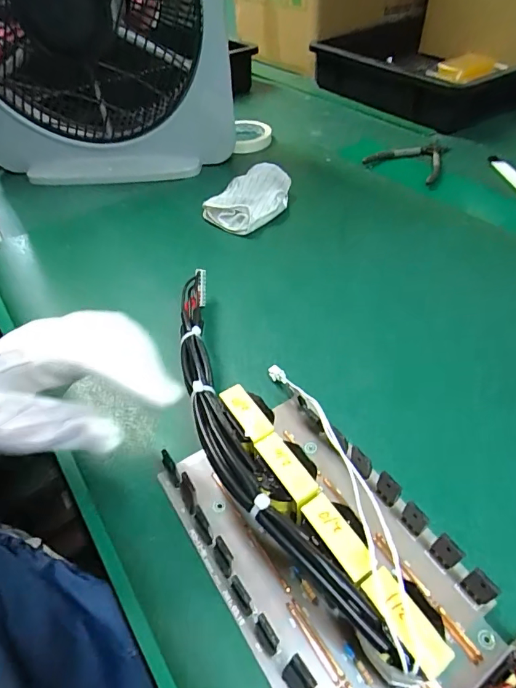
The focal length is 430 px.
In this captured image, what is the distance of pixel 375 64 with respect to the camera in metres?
0.717

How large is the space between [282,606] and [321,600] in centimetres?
2.3

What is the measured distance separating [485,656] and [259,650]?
0.397 ft

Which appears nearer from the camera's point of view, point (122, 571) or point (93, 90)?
point (122, 571)

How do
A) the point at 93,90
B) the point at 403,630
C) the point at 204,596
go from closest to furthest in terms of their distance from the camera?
1. the point at 403,630
2. the point at 204,596
3. the point at 93,90

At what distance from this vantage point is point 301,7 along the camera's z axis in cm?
82.9

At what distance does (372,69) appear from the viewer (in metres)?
0.711

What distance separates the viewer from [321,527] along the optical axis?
23.0 cm

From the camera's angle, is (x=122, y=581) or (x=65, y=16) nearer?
(x=122, y=581)

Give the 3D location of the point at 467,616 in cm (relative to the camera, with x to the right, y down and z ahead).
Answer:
(11.9, 15.5, 24.6)

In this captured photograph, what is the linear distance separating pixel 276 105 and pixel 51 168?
16.89 inches

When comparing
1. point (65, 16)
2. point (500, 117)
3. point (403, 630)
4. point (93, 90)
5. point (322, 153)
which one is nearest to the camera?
point (403, 630)

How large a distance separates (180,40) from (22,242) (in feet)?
1.235

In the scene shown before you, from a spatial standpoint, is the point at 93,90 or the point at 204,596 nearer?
the point at 204,596

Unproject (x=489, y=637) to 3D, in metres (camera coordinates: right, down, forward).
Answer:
(0.127, 0.162, 0.238)

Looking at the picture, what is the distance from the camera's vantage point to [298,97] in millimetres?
840

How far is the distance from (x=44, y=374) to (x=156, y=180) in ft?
1.545

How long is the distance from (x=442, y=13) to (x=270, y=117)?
0.515 metres

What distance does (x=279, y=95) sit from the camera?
0.860 metres

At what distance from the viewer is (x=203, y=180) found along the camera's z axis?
627 mm

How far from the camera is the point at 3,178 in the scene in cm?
65.0

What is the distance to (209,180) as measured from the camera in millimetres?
628

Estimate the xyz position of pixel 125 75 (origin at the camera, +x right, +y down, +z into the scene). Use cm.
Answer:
(-16.6, -33.7, 54.3)
